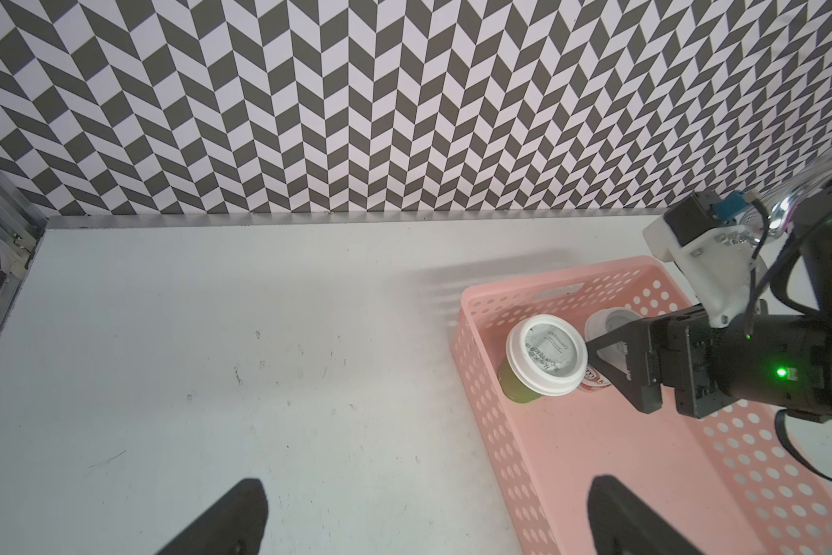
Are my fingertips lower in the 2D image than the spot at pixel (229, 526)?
no
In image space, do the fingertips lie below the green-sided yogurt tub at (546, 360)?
yes
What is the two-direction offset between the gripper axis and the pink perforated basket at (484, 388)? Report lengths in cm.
6.9 cm right, 12.2 cm down
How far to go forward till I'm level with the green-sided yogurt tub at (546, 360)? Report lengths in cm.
approx. 18.6 cm
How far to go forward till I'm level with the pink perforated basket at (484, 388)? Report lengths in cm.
approx. 17.2 cm
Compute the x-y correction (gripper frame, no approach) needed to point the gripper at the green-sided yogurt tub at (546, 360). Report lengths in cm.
12.7 cm right, 10.3 cm down
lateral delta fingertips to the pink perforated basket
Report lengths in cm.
6.9 cm right
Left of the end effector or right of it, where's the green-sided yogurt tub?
right
